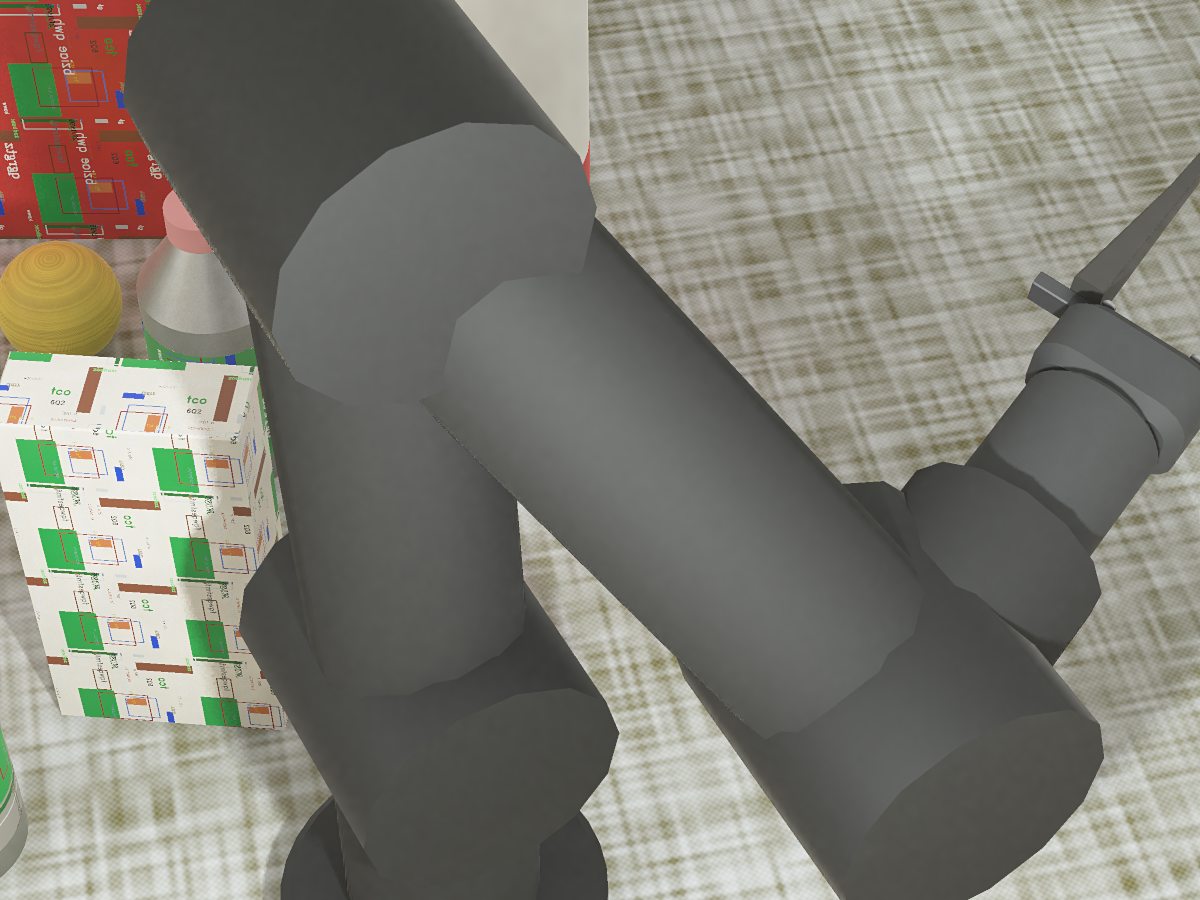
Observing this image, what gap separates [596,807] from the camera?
1069 millimetres

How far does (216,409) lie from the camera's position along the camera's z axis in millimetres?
972

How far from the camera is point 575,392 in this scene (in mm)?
732

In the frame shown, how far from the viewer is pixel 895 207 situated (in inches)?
51.21

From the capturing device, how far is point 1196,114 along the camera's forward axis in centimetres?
134.5

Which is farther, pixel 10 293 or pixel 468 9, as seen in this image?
pixel 10 293

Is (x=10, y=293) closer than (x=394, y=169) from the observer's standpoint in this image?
No

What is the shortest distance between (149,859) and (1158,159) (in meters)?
0.608

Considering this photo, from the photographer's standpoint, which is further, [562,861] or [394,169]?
[562,861]

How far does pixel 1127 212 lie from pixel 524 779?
545 millimetres

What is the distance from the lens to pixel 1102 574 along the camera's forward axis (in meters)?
1.148

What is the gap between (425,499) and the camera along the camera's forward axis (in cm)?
78.7

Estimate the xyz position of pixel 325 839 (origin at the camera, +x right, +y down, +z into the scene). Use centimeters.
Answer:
(-10.4, 14.8, 101.8)

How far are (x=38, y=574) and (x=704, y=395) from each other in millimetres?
376

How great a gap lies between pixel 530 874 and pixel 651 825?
99 mm

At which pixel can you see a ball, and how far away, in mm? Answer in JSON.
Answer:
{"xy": [59, 300], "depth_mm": 1192}

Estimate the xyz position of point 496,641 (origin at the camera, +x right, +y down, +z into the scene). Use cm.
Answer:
(-3.3, 6.1, 85.6)

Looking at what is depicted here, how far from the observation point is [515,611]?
863 millimetres
